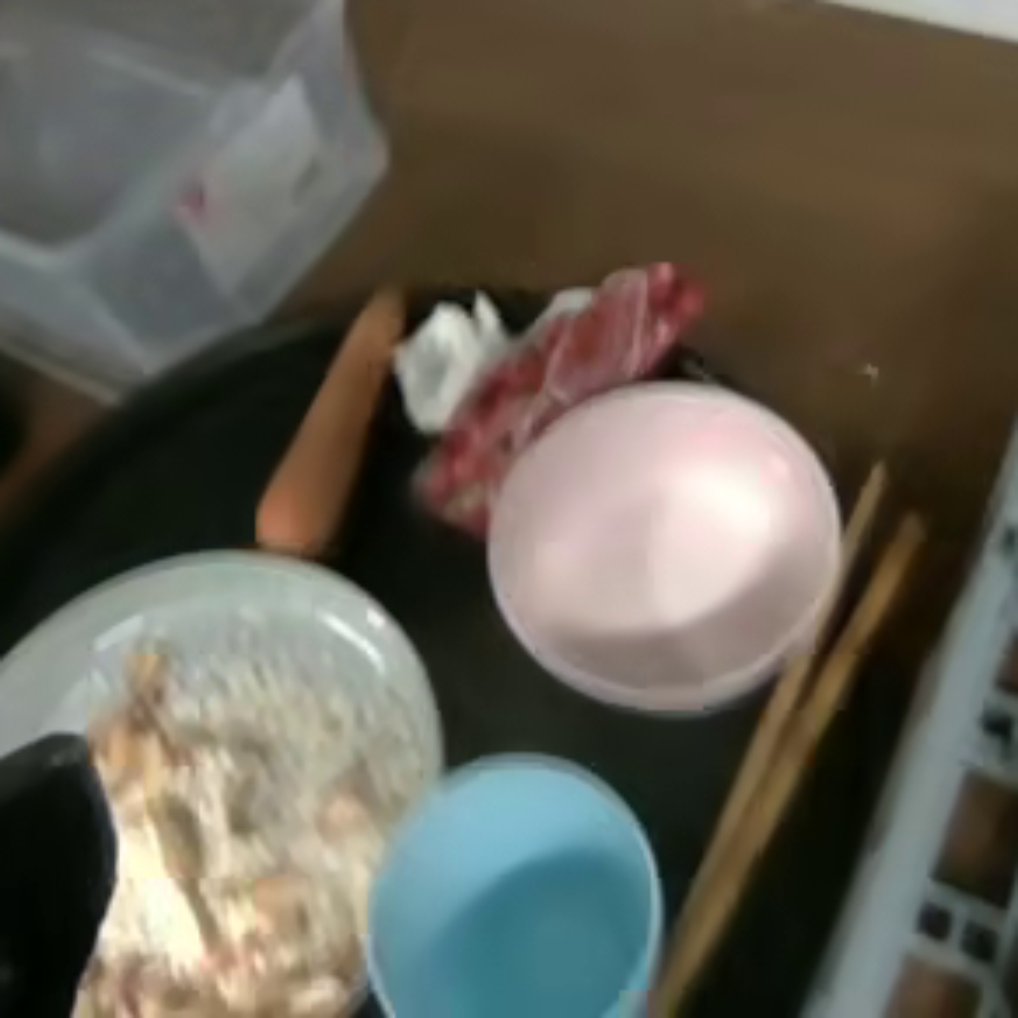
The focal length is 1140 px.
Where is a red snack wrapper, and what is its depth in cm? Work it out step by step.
Pixel: (596, 348)
Endpoints: (428, 505), (678, 271)
Apparent size = √((678 − 428)² + (505 − 271)²) = 342 px
Real size ≈ 13.6 cm
Distance from the camera = focal length × real size / apparent size = 1140 × 13.6 / 342 = 45.3 cm
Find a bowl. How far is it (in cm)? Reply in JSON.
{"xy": [666, 515], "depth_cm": 44.2}
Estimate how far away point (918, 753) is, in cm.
28.9
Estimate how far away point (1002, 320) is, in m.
0.49
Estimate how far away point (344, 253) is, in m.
0.56
